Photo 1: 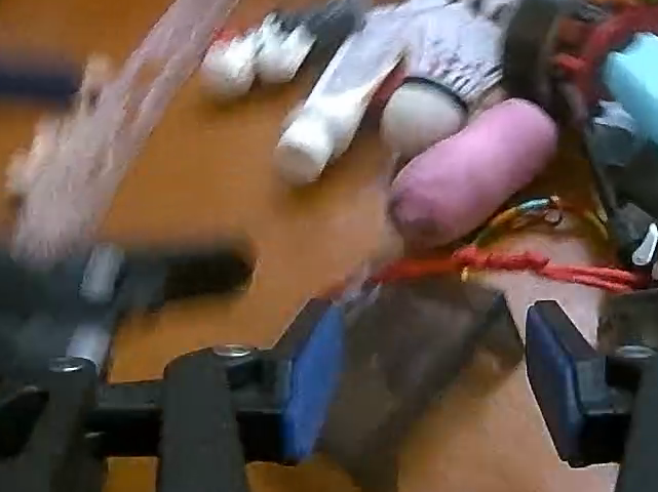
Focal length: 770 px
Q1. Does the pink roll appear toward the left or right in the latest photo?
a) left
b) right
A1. b

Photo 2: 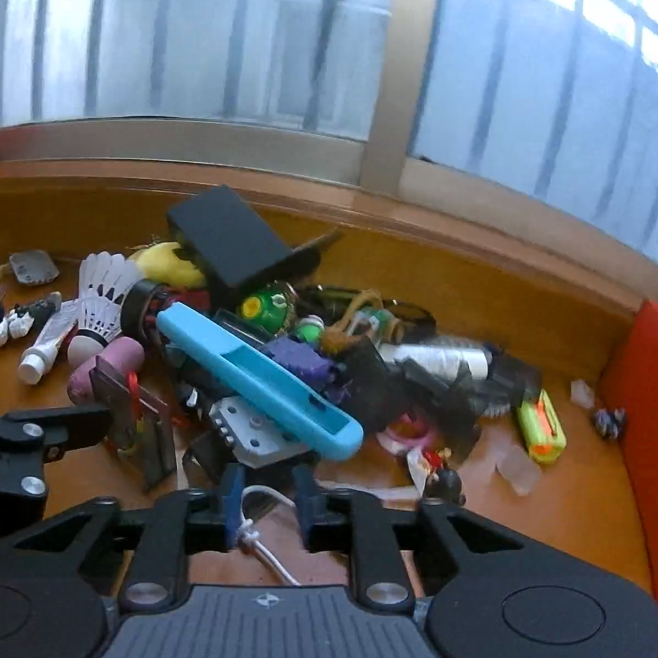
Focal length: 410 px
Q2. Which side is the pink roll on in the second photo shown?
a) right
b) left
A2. b

